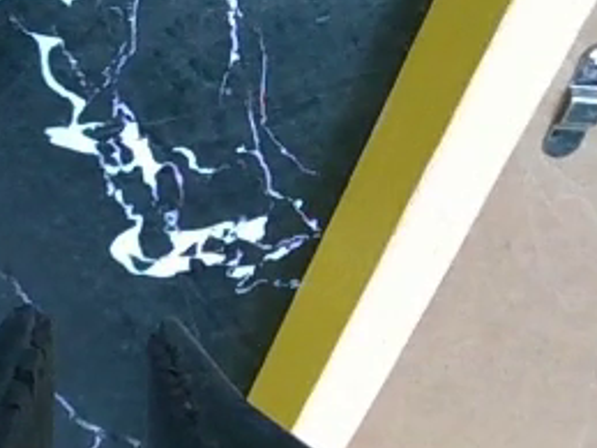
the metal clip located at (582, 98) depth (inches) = 7.9
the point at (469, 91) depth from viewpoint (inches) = 7.0
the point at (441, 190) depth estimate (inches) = 7.5
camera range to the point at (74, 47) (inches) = 6.5
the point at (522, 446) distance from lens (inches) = 10.5
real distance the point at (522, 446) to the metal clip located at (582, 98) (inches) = 4.1
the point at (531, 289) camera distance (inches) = 9.2
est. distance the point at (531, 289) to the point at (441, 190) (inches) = 2.1
